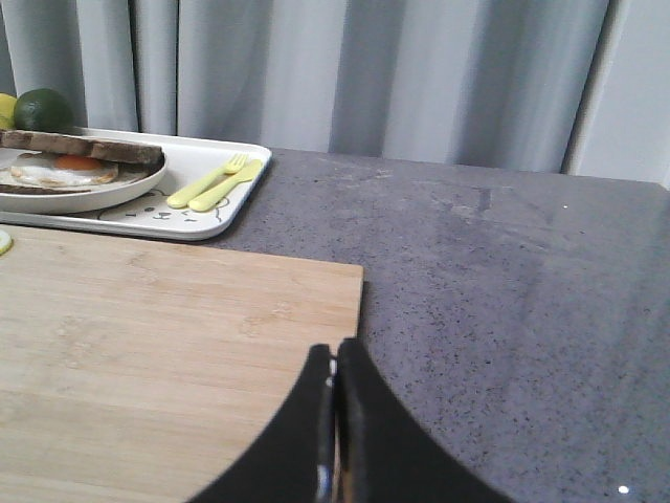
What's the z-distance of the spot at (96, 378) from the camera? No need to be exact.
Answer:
279mm
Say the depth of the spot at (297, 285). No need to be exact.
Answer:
375mm
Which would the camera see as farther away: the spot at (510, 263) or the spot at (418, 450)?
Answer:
the spot at (510, 263)
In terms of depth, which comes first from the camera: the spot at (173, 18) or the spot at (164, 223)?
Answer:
the spot at (164, 223)
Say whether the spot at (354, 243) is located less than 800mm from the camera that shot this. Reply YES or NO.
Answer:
YES
